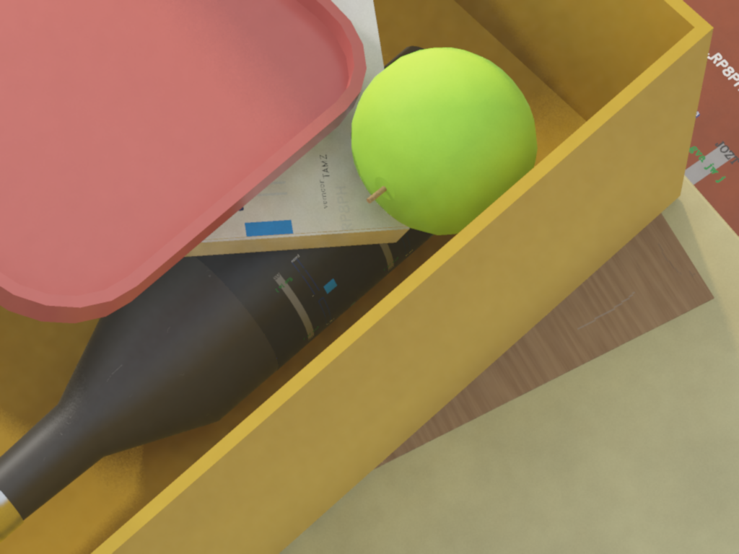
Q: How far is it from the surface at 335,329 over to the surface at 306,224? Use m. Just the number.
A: 0.10
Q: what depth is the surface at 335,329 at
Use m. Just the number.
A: 1.30
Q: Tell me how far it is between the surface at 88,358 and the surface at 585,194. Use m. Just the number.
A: 0.24
